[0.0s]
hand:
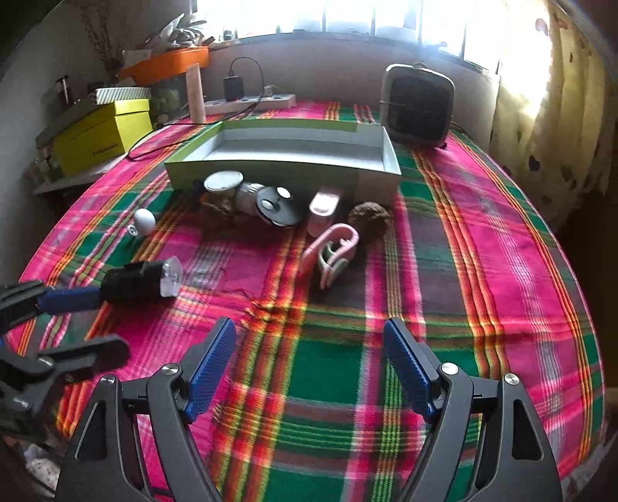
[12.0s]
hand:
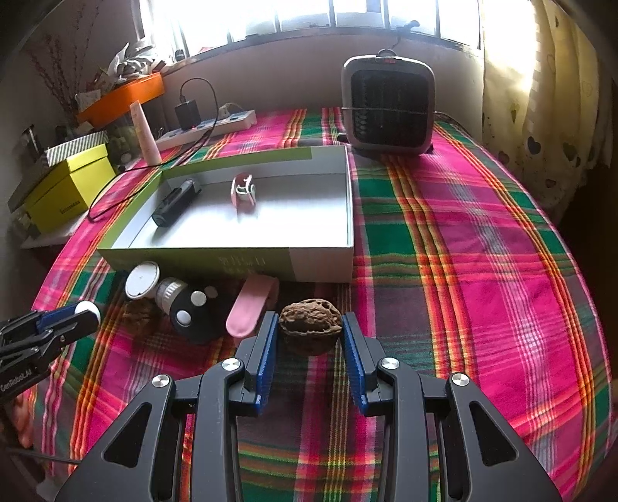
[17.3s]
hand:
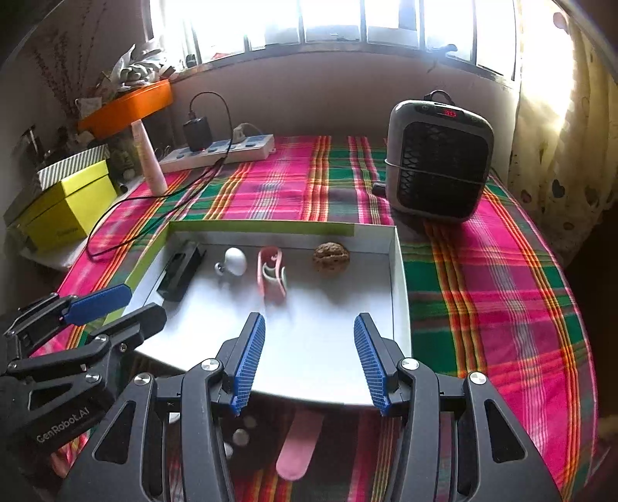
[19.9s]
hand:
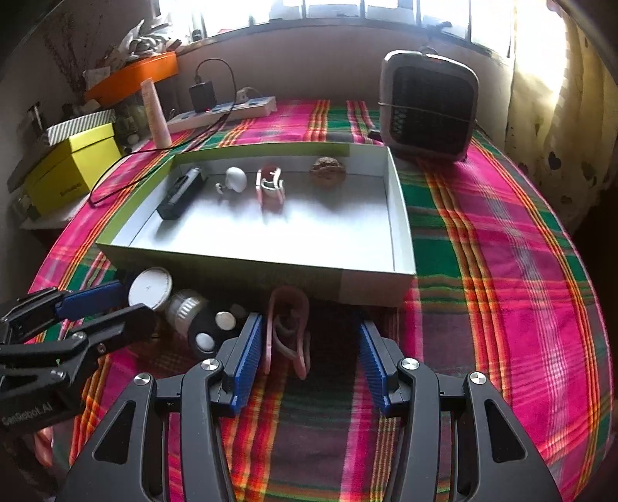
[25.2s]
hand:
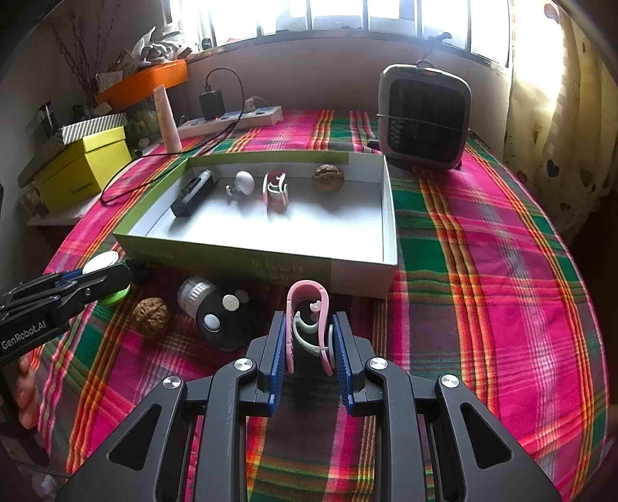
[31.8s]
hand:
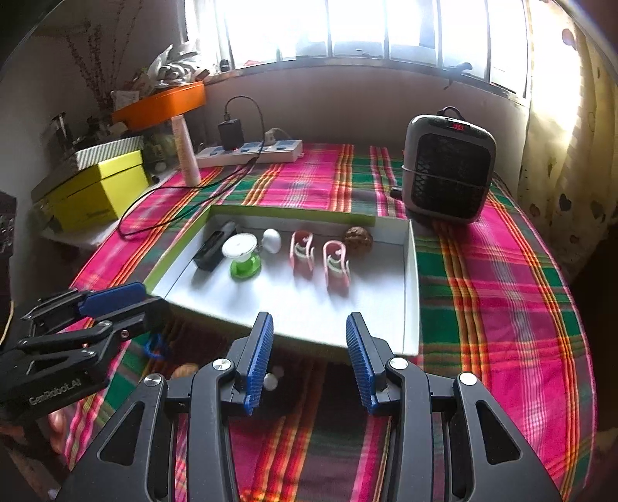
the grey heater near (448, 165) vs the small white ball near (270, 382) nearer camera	small white ball
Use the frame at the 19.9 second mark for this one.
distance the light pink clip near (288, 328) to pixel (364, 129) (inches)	12.6
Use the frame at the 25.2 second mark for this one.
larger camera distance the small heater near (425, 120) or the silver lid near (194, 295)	small heater
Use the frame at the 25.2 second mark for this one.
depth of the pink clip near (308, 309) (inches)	4.9
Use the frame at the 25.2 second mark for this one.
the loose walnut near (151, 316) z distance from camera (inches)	5.2
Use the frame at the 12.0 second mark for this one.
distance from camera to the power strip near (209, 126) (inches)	16.5
